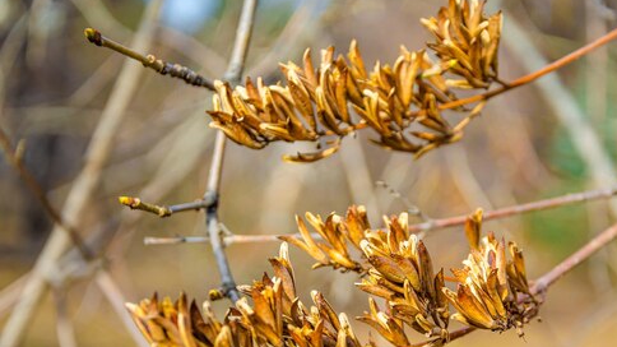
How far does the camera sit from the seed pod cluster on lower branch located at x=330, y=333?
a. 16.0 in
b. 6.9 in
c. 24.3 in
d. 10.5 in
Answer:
d.
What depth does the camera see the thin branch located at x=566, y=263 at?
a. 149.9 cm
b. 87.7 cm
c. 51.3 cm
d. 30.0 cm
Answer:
d.
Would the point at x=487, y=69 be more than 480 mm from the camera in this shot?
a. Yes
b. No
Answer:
b.
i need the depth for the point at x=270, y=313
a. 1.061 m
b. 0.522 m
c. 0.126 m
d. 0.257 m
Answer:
d.
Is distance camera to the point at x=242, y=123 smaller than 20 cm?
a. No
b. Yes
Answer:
a.
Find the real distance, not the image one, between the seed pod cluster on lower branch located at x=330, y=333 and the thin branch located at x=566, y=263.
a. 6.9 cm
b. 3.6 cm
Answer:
a.
